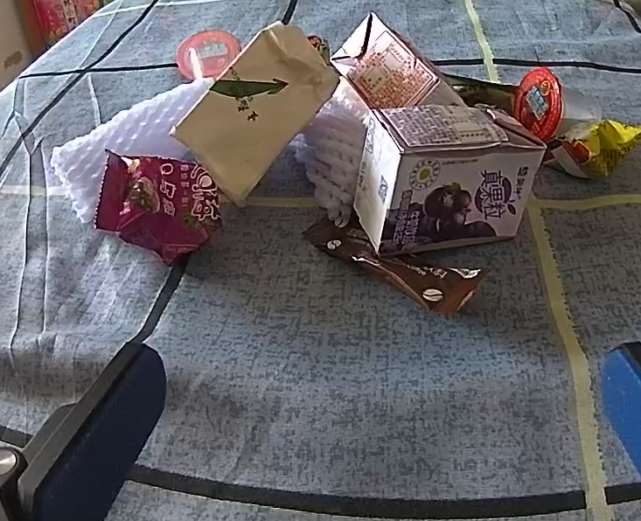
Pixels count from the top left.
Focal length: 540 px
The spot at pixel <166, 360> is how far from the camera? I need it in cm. ~20.5 cm
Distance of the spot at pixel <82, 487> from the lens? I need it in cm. ~7.7 cm
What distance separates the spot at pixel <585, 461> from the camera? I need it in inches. ~6.2 in
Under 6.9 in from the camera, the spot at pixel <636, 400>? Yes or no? yes
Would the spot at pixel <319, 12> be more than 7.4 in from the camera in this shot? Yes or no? yes
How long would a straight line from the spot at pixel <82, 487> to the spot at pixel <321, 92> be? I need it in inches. ~8.7 in
